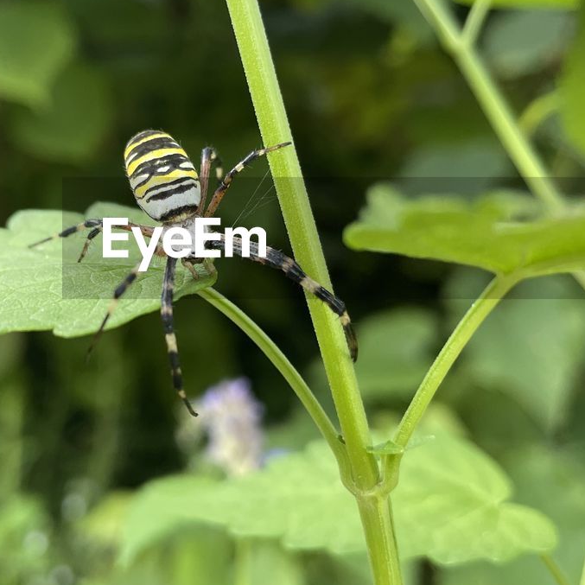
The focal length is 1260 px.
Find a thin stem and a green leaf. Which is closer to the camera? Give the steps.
Thin stem: at (449, 359), depth: about 12.6 cm
Green leaf: at (327, 513), depth: about 17.1 cm
Comparison: 12.6 < 17.1
Closer to the camera: thin stem
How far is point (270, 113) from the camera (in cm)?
12.4
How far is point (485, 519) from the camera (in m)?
0.159
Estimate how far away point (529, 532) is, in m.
0.155
